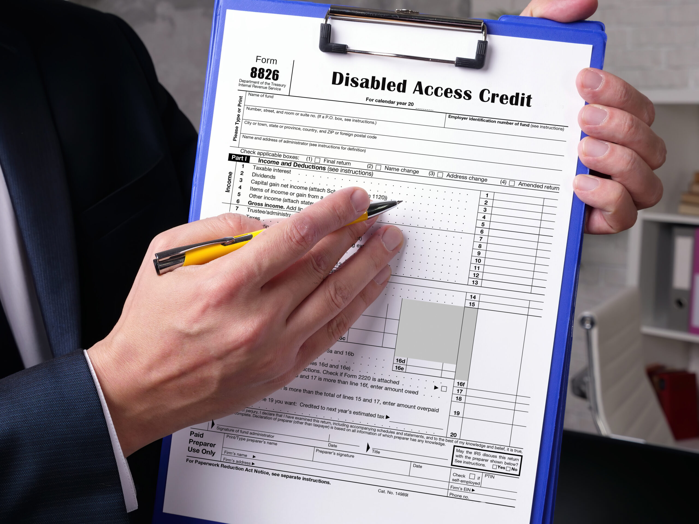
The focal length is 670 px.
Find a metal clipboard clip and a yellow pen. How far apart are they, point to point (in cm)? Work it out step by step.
Metal clipboard clip: pixel (405, 21), depth ~ 39.1 cm
Yellow pen: pixel (235, 244), depth ~ 36.5 cm
Offset across the image ~ 16.1 cm
Depth offset = 39.1 - 36.5 = 2.6 cm
Straight-line distance = sqrt(offset across the image**2 + depth offset**2) = sqrt(16.1**2 + 2.6**2) = 16.3 cm
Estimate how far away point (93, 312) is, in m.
0.521
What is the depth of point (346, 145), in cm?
39.6
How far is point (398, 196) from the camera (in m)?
0.395
